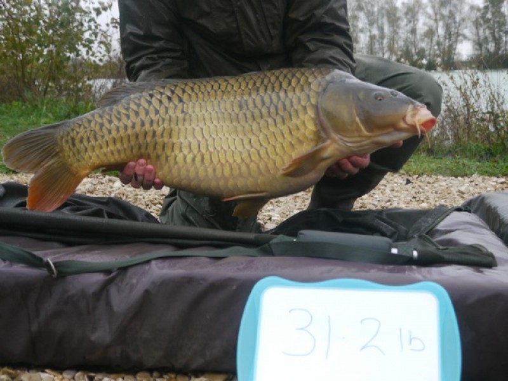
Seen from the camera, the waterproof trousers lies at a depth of one hundred ninety-eight centimetres.
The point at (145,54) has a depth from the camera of one hundred ninety centimetres.
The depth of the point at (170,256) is one hundred forty-one centimetres.
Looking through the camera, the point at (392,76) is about one hundred ninety-five centimetres away.
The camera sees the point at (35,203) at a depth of one hundred sixty-one centimetres.
